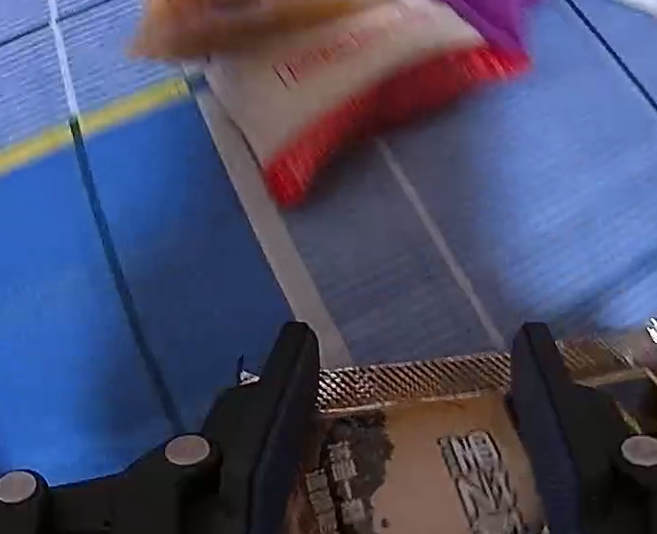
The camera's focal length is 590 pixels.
**Question:** Depth to the spot at (315, 73), please.
Options: 8.8 cm | 15.2 cm | 5.1 cm
**Answer:** 15.2 cm

**Question:** What's the camera's distance to the spot at (27, 400)?
Options: 6.4 cm | 28.2 cm | 13.5 cm | 59.1 cm
**Answer:** 13.5 cm

**Question:** How far off is the spot at (8, 65) from whoever took this picture?
Options: 34.4 cm | 16.8 cm | 8.2 cm
**Answer:** 16.8 cm

**Question:** Give me the range from the camera to the spot at (473, 77).
Options: 23.7 cm | 11.4 cm | 8.0 cm | 16.5 cm
**Answer:** 16.5 cm

